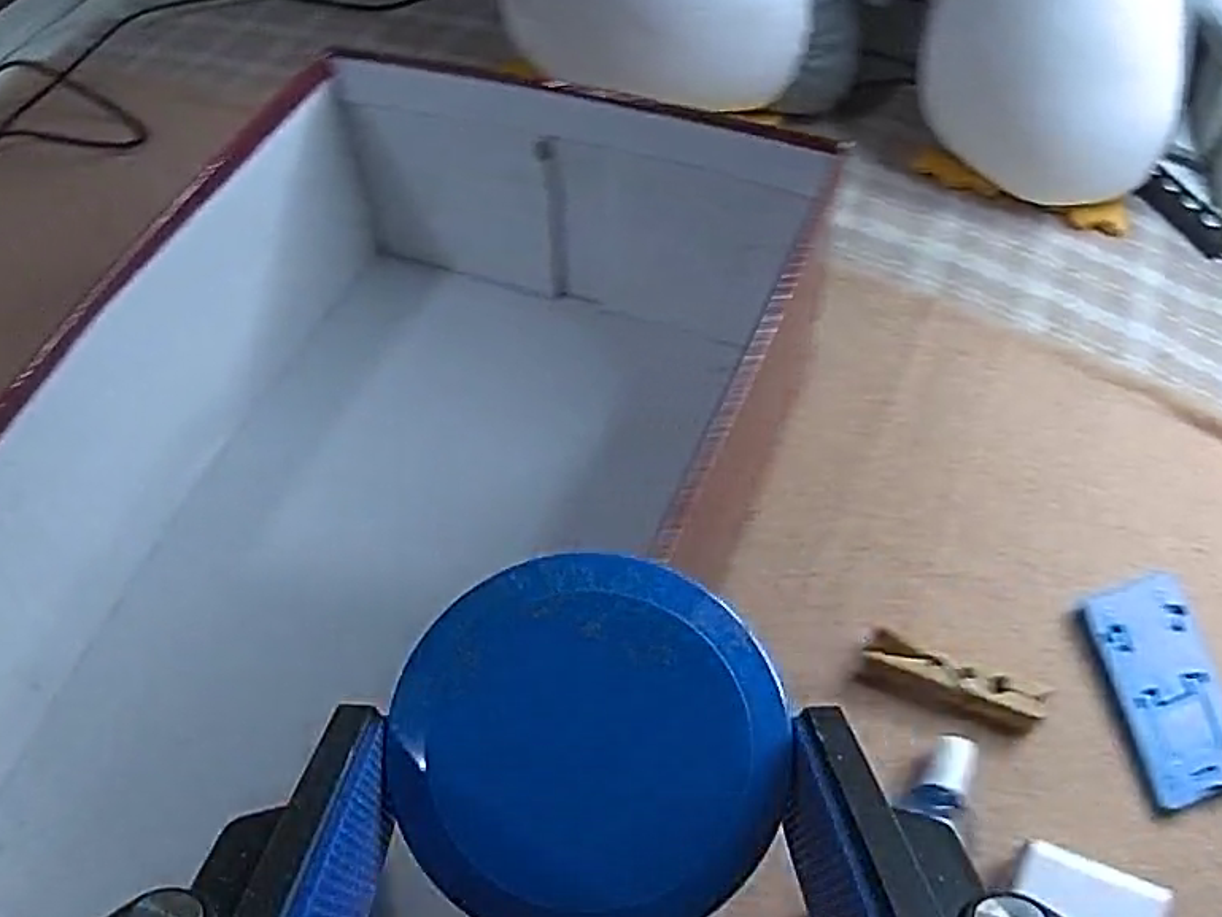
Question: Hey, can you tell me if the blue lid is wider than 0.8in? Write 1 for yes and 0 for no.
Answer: 1

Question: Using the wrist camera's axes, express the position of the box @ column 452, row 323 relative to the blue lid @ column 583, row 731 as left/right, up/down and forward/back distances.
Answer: left by 2.0in, up by 3.5in, forward by 10.5in

